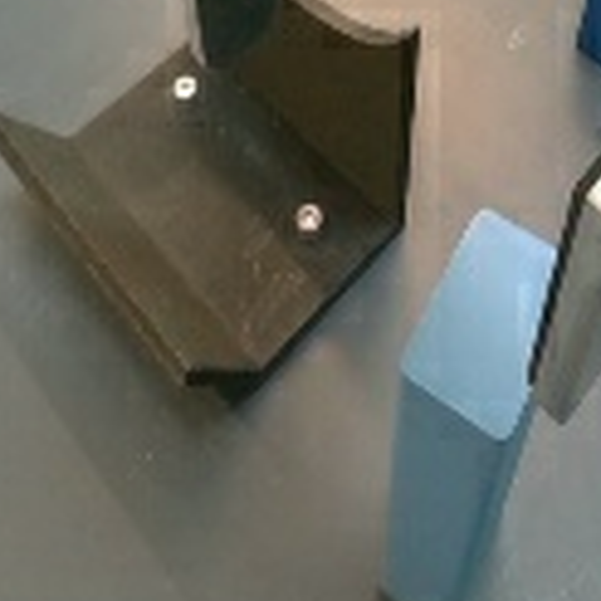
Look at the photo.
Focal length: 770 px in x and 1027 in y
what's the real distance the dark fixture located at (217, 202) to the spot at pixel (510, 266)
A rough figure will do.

16 centimeters

